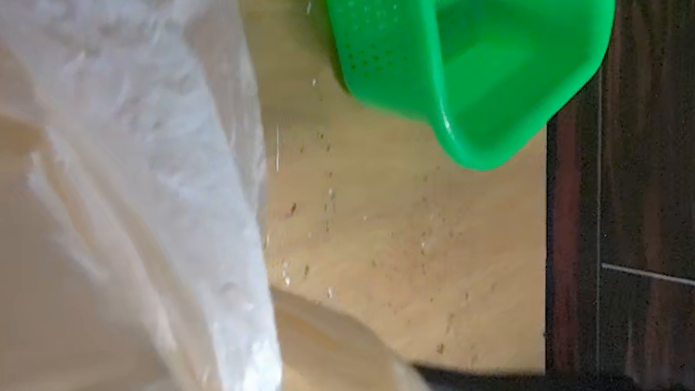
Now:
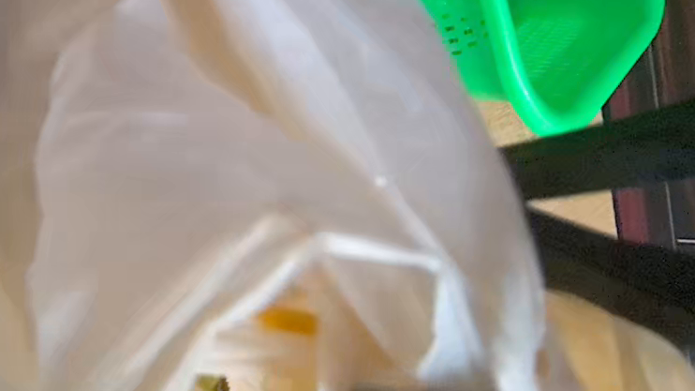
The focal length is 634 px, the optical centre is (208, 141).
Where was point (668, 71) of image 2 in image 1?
[614, 101]
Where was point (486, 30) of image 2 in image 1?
[418, 61]
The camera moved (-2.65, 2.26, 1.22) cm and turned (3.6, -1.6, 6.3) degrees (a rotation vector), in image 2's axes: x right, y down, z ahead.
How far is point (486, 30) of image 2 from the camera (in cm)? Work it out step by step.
Match in image 1: (418, 61)
Lens distortion: small, but non-square pixels can throw off triangulation
Depth by eye ≈ 33.9 cm
